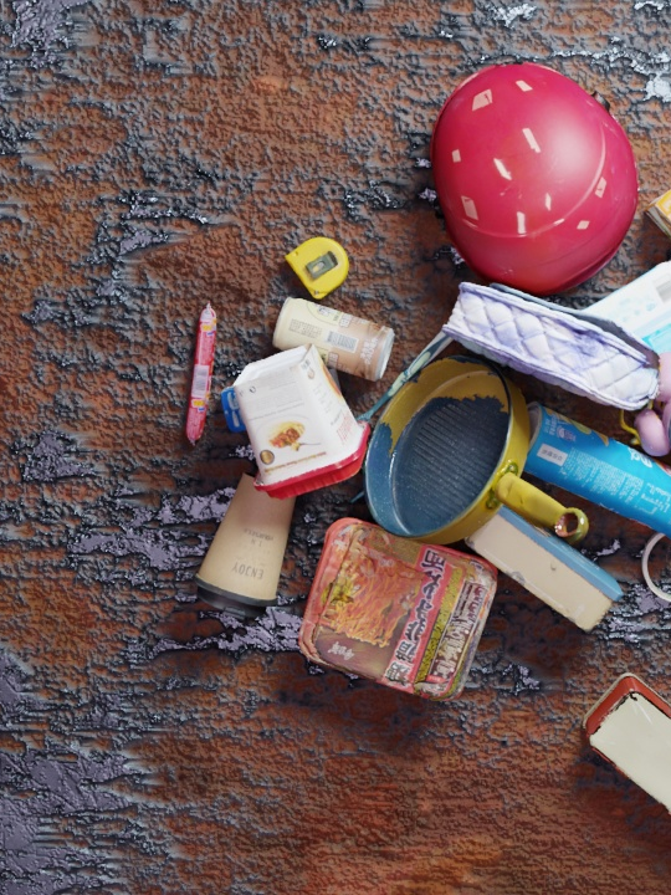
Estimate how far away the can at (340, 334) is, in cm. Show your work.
Edge pixels: (276, 320), (389, 357)
Physical size across the view ≈ 12.4 cm
Size in pixels = √((389 - 276)² + (357 - 320)²) = 119 px
Focal length ≈ 1140 px
Distance = focal length × physical size / size in pixels = 1140 × 12.4 / 119 = 118.8 cm
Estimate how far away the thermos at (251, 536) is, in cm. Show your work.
Edge pixels: (292, 497), (237, 615)
Physical size across the view ≈ 13.7 cm
Size in pixels = √((292 - 237)² + (615 - 497)²) = 130 px
Distance = focal length × physical size / size in pixels = 1140 × 13.7 / 130 = 120.1 cm
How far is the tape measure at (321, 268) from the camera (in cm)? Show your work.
Edge pixels: (304, 241), (338, 287)
Physical size across the view ≈ 5.9 cm
Size in pixels = √((338 - 304)² + (287 - 241)²) = 57 px
Distance = focal length × physical size / size in pixels = 1140 × 5.9 / 57 = 118.0 cm
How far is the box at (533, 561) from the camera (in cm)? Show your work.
Edge pixels: (484, 524), (607, 612)
Physical size across the view ≈ 16.0 cm
Size in pixels = √((607 - 484)² + (612 - 524)²) = 151 px
Distance = focal length × physical size / size in pixels = 1140 × 16.0 / 151 = 120.8 cm
